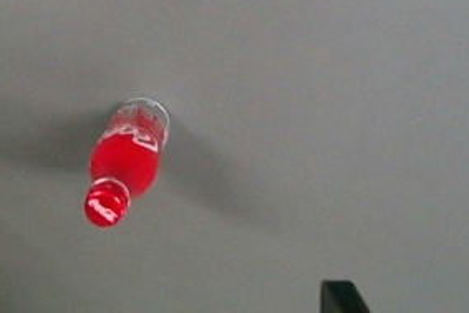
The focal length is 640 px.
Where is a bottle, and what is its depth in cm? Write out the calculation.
Location: (126, 158)
Edge pixels: (95, 148), (154, 177)
Apparent span = √((154 − 95)² + (177 − 148)²) = 66 px
True span ≈ 5.1 cm
Depth = focal length × true span / apparent span = 640 × 5.1 / 66 = 49.5 cm
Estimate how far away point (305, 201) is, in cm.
61.0
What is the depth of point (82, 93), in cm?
60.1
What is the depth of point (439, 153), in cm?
58.9
